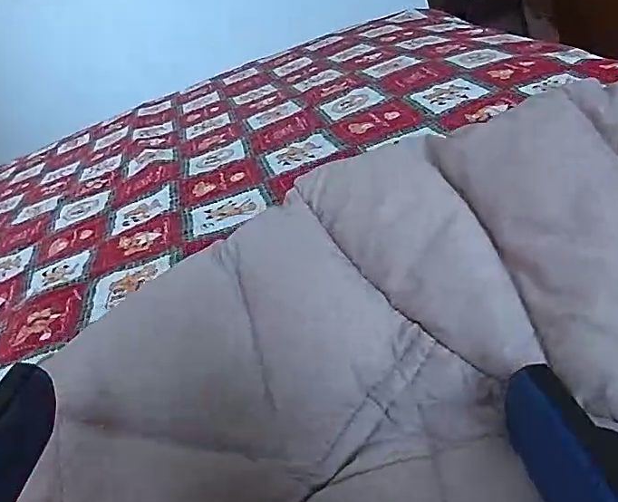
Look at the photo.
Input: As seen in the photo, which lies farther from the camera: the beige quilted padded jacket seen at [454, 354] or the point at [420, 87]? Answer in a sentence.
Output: Seen from the camera, of the beige quilted padded jacket seen at [454, 354] and the point at [420, 87] the further one is the point at [420, 87].
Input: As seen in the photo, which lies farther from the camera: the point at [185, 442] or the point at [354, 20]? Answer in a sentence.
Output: Seen from the camera, of the point at [185, 442] and the point at [354, 20] the further one is the point at [354, 20].
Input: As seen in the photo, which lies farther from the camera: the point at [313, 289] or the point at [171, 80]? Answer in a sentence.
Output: Seen from the camera, of the point at [313, 289] and the point at [171, 80] the further one is the point at [171, 80].
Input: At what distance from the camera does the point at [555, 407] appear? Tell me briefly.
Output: The depth of the point at [555, 407] is 3.5 inches.
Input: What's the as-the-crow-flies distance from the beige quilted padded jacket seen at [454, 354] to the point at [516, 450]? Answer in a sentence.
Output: The vector from the beige quilted padded jacket seen at [454, 354] to the point at [516, 450] has a length of 1.1 inches.
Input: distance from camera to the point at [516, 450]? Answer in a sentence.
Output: The z-distance from the camera to the point at [516, 450] is 3.9 inches.
